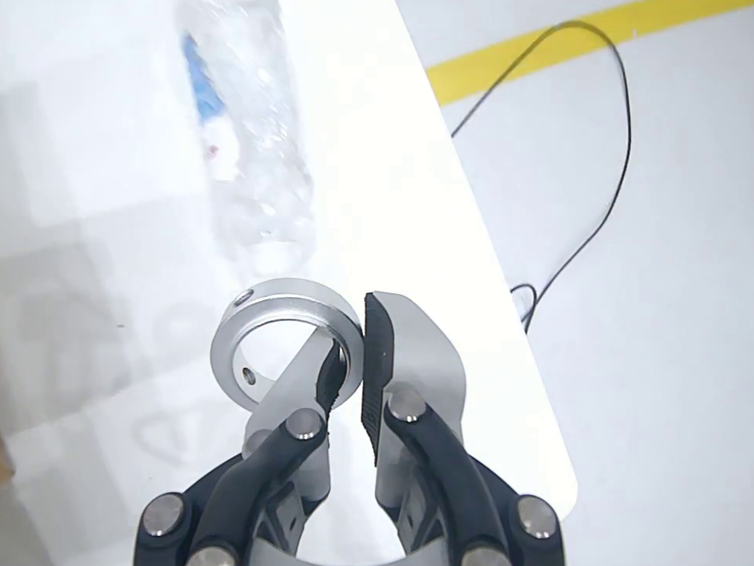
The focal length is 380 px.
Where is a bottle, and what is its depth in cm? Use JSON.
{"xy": [233, 41], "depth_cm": 19.8}
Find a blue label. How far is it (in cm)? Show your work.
Location: (209, 104)
Edge pixels: (186, 35), (213, 117)
Apparent size = sqrt((213 - 186)^2 + (117 - 35)^2) = 86 px
True size: about 4.6 cm
Distance from the camera = focal length * true size / apparent size = 380 * 4.6 / 86 = 20.3 cm
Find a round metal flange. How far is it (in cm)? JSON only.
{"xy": [292, 298], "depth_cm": 11.6}
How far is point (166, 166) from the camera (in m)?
0.260
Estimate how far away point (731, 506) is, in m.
1.029
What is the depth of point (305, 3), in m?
0.264
